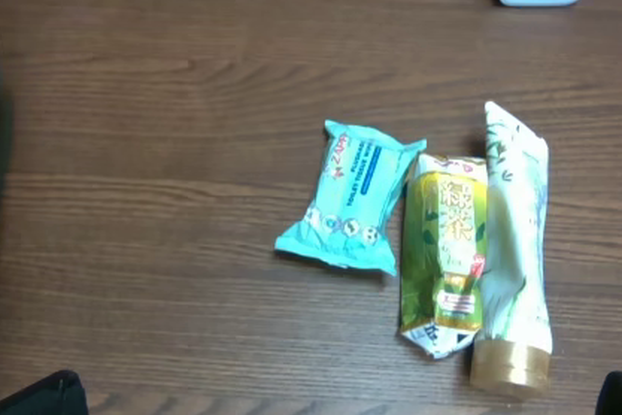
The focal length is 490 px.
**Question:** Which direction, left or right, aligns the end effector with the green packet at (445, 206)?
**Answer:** Right.

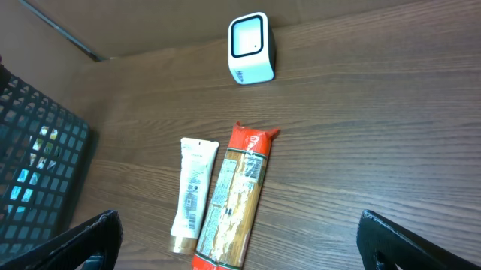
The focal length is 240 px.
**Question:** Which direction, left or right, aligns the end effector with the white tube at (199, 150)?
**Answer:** Left.

